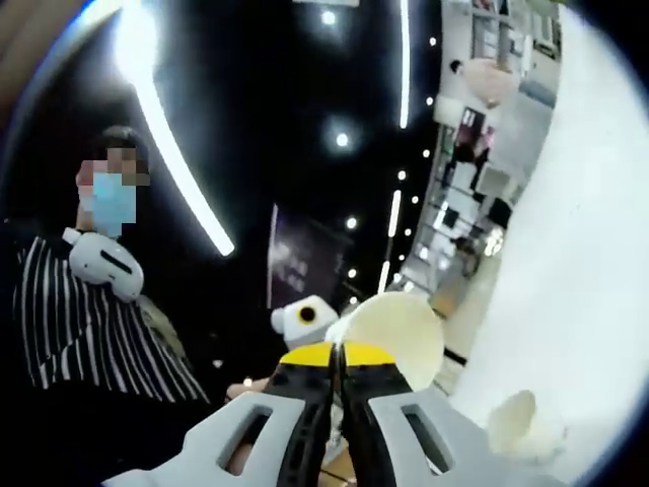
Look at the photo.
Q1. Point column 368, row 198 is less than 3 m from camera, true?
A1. No

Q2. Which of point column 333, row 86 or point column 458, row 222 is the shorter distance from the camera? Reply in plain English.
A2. Point column 333, row 86 is in front.

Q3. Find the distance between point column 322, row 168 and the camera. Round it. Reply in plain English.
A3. 2.9 m or so.

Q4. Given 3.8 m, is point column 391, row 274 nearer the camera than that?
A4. No

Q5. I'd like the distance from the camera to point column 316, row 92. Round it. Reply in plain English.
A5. Close to 2.2 m.

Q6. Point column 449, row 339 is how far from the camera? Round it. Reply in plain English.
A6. It's 3.6 m away.

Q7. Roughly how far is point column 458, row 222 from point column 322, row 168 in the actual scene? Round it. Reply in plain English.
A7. I'd say 3.6 m.

